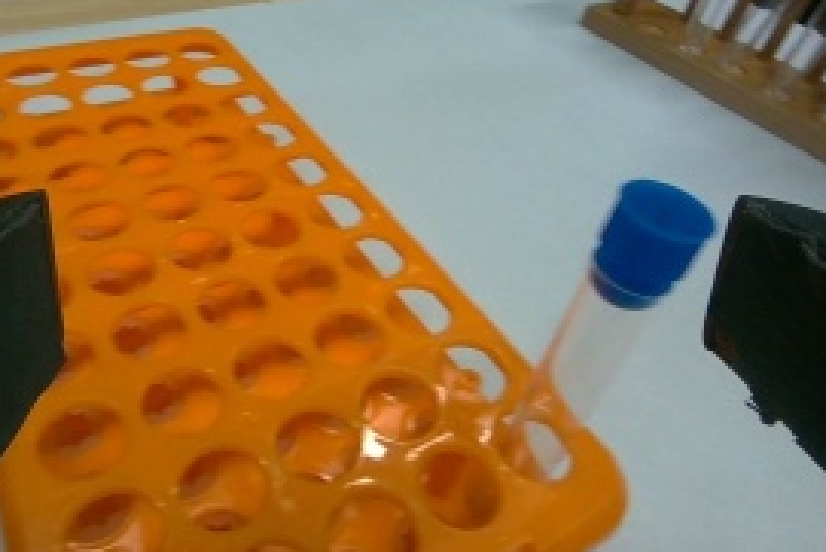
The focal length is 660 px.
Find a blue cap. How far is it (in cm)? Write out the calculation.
Location: (659, 227)
Edge pixels: (619, 305), (676, 191)
Span in pixels = √((676 - 619)² + (305 - 191)²) = 127 px
Actual span ≈ 2.2 cm
Depth = focal length · actual span / span in pixels = 660 · 2.2 / 127 = 11.4 cm
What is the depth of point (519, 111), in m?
0.369
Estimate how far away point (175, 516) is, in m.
0.130
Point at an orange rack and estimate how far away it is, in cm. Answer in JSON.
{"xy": [272, 413], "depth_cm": 15.1}
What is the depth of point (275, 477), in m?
0.139
